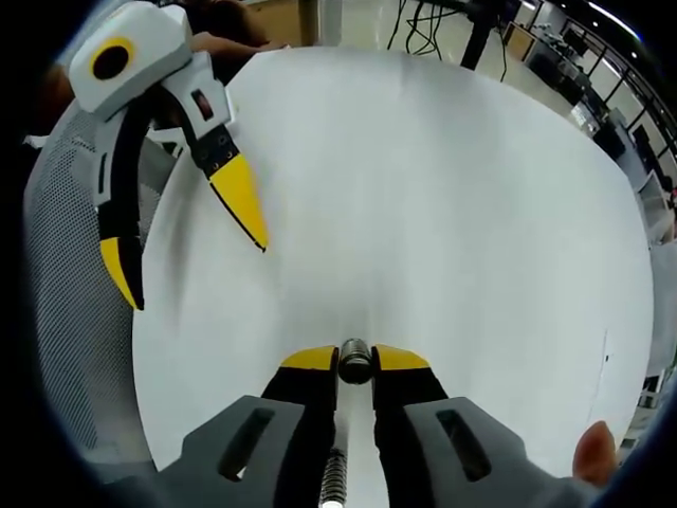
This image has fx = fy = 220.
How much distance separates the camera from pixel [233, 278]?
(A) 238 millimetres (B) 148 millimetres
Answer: (B)
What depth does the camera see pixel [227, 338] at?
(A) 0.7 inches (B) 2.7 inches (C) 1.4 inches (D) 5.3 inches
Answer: (D)
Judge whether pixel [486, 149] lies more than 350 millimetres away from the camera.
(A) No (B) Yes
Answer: (A)
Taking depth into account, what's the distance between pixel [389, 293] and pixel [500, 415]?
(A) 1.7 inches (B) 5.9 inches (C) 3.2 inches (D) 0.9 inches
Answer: (B)
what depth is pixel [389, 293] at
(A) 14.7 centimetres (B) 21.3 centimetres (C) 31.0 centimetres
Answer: (A)
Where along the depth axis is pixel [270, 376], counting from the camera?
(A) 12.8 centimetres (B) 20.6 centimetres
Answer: (A)
